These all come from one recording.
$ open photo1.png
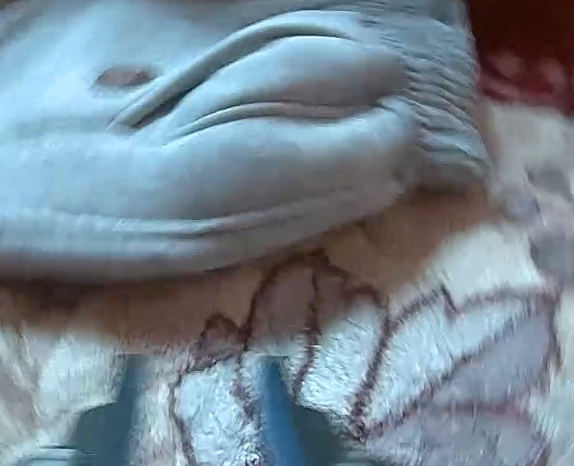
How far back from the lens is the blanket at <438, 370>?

Maybe 6.0 in.

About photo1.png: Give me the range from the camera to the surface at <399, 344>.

6.3 in from the camera.

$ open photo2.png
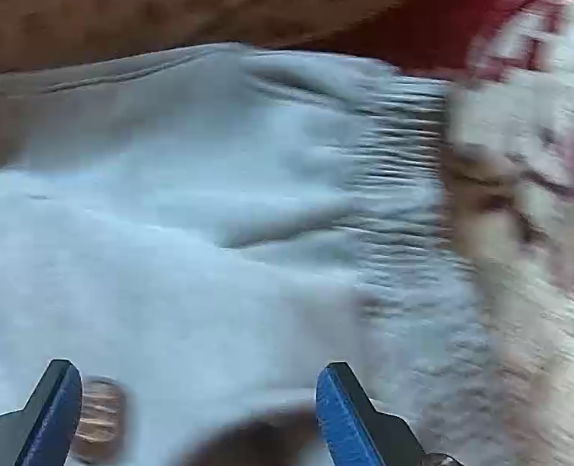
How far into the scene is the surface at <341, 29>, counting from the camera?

It's 16.9 in away.

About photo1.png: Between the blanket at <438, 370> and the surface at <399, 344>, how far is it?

I get 0.7 in.

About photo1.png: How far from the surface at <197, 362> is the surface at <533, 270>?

That's roughly 5.2 in.

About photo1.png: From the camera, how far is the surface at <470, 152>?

The camera is 7.4 in from the surface at <470, 152>.

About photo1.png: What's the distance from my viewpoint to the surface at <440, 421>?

It's 5.7 in away.

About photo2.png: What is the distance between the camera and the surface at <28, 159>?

The camera is 15.9 in from the surface at <28, 159>.

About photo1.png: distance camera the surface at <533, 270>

It's 6.6 in away.

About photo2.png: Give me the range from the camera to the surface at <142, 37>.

Approximately 17.6 in.

